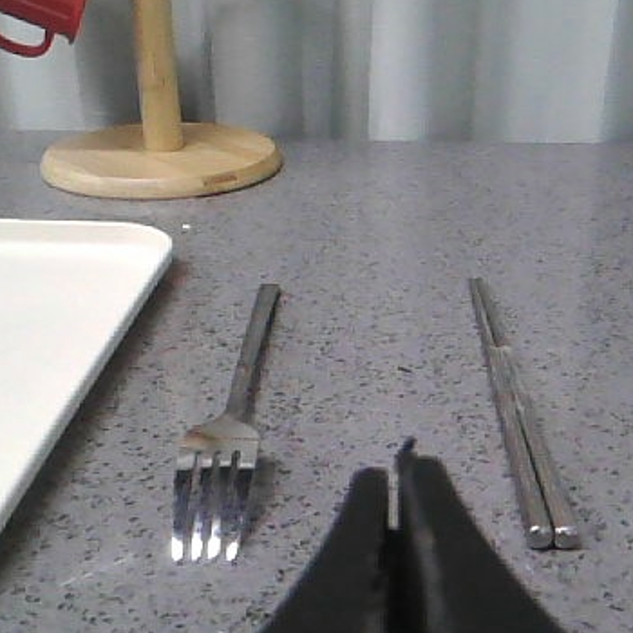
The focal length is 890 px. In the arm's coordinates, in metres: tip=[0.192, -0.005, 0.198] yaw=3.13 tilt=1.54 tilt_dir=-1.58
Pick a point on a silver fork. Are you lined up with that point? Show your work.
Silver fork: pixel (217, 451)
Going straight down, the gripper lands: below the image
Offset right in the image ≈ -0.056 m
Offset up in the image ≈ 0.133 m
Image right, in the arm's axes = (cos(yaw), sin(yaw)) = (cos(3.13), sin(3.13)) = (-1.000, 0.012)
Image up, in the arm's axes = (-sin(yaw), cos(yaw)) = (-0.012, -1.000)
Move = offset right * image right + offset up * image up = -0.056 * (-1.000, 0.012) + 0.133 * (-0.012, -1.000) = (0.054, -0.134) m
New position = tip + move = (0.192, -0.005) + (0.054, -0.134) = (0.246, -0.139) m
Length of the move = sqrt(0.054^2 + (-0.134)^2) = 0.144 m
Lined up (within 0.02 m)? 0.144 >= 0.02, so no
